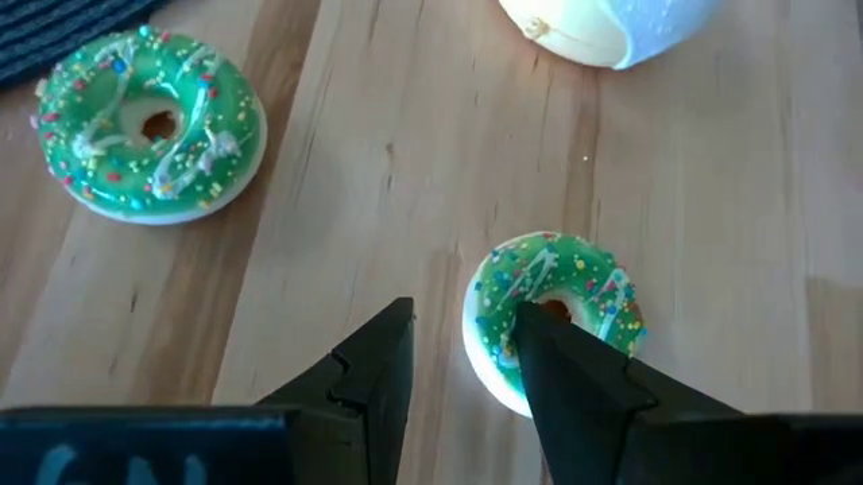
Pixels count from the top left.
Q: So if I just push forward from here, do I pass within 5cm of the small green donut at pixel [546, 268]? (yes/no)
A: yes
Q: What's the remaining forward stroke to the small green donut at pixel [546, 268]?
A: roughly 0.6cm
